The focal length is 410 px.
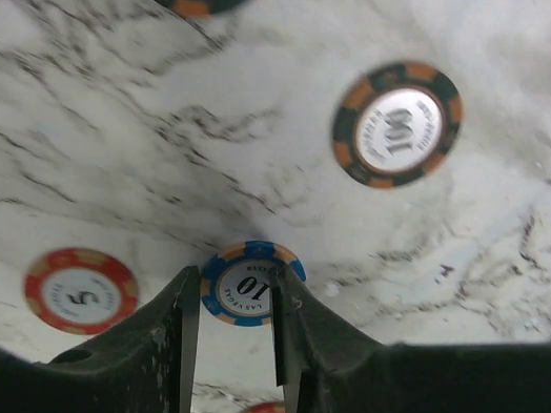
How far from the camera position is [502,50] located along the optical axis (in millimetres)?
123

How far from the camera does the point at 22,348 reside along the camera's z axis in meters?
0.16

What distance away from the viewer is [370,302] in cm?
17.0

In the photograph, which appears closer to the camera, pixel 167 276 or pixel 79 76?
pixel 79 76

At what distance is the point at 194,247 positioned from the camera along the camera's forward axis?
143 mm

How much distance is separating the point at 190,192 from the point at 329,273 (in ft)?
0.20

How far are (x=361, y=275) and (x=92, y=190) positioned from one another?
0.336 ft

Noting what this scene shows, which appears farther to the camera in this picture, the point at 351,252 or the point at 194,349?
the point at 351,252

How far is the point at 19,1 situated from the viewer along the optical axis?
0.10 metres

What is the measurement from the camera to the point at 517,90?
0.426 ft

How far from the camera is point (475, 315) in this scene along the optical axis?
0.601ft

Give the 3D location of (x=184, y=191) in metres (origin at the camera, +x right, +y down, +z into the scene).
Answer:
(-0.029, -0.005, 0.132)

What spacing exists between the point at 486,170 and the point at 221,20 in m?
0.10

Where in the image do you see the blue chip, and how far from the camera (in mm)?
[253,284], 154 mm

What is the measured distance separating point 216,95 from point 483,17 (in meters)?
0.08

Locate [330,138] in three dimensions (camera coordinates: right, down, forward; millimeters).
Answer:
(17, -21, 130)

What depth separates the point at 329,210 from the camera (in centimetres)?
14.3

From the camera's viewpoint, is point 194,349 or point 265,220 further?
point 265,220
